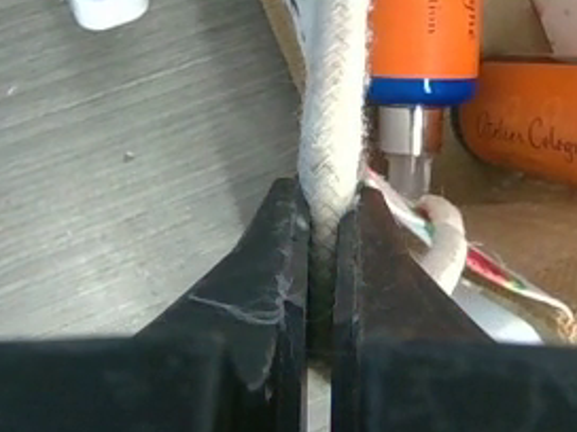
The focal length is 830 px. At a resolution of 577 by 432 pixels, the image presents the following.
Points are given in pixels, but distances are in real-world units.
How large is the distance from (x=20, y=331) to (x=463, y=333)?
0.305m

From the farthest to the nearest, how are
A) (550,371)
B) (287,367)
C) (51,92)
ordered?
(51,92), (287,367), (550,371)

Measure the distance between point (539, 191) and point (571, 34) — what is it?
0.076 meters

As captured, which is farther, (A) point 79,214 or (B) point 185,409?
(A) point 79,214

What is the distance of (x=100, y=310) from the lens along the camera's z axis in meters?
0.367

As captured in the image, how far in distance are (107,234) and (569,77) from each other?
201 millimetres

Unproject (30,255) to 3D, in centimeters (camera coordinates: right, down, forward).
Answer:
(-10.6, 1.5, 35.3)

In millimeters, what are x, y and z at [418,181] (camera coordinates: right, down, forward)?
(52, -14, 331)

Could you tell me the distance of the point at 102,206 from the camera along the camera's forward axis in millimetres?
358

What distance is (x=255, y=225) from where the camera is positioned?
12.2cm

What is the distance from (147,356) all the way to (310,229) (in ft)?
0.290

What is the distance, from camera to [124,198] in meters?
0.360

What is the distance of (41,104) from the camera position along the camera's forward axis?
34.0 cm

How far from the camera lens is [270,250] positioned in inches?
4.33

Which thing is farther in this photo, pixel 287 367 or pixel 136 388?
pixel 287 367

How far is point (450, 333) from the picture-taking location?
3.31 inches

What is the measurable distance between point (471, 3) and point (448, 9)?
1.3 cm

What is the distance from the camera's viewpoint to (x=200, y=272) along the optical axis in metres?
0.378

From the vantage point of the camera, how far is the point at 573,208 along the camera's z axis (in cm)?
32.9

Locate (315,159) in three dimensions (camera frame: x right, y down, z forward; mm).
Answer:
(4, -9, 125)

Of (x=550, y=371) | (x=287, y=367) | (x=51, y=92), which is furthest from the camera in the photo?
(x=51, y=92)
